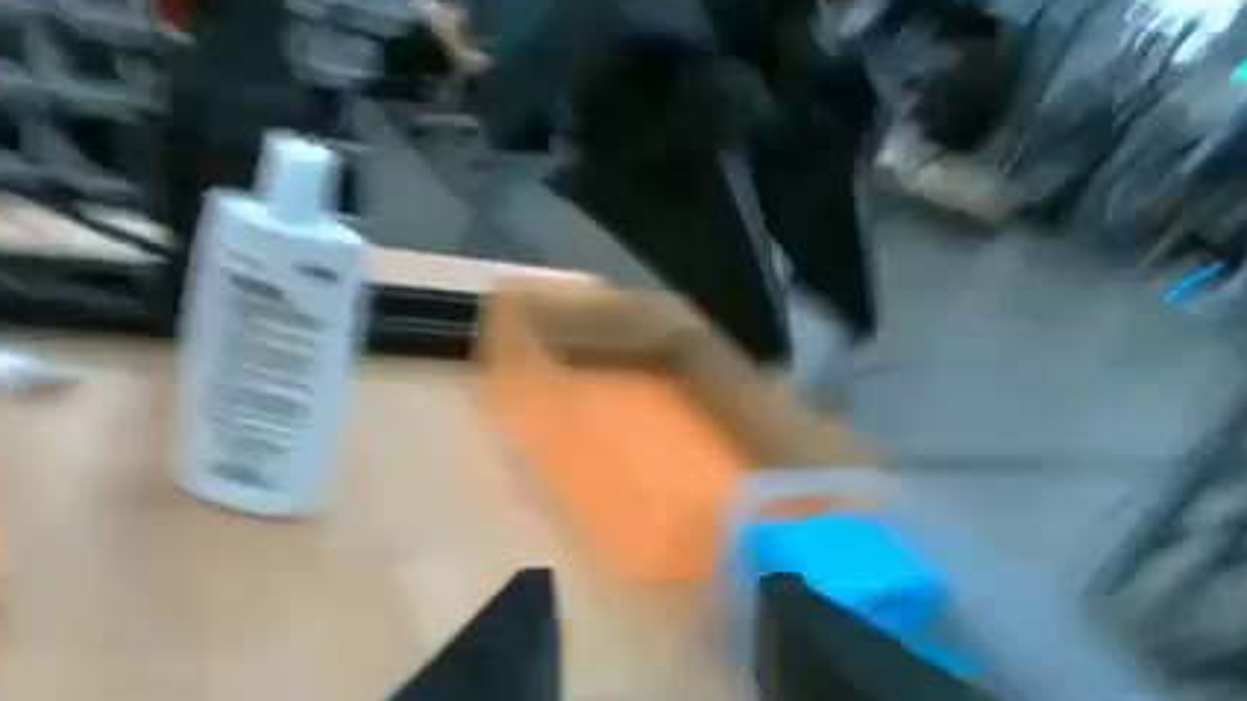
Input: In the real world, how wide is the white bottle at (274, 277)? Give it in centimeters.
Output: 7.7 centimeters.
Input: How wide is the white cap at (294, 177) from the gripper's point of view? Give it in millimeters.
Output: 30 millimeters.
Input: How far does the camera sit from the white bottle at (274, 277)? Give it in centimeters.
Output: 40.7 centimeters.
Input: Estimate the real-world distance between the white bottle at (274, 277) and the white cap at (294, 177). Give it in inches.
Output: 1.7 inches.
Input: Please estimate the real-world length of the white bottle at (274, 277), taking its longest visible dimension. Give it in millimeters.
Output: 176 millimeters.
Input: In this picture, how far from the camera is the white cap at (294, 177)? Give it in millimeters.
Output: 395 millimeters.
